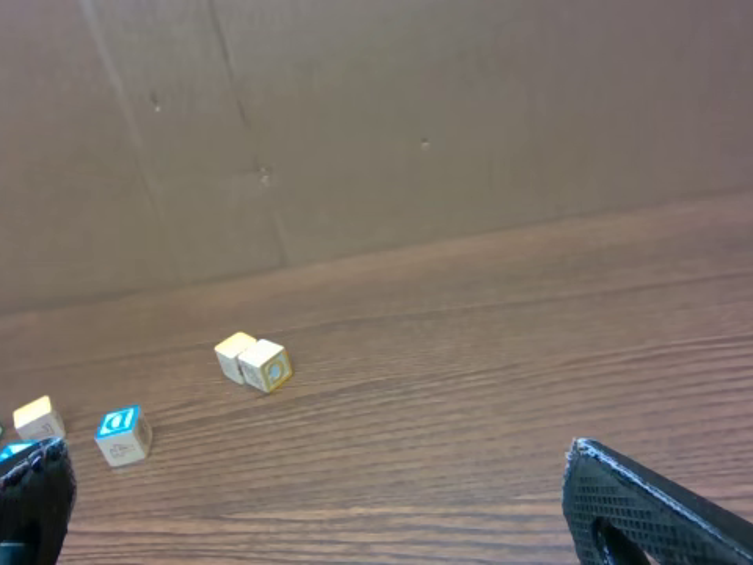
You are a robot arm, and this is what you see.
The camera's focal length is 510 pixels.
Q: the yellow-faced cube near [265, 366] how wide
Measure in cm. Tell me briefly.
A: Width-wise, the yellow-faced cube near [265, 366] comes in at 4.3 centimeters.
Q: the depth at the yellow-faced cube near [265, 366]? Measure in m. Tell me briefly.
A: The depth of the yellow-faced cube near [265, 366] is 0.414 meters.
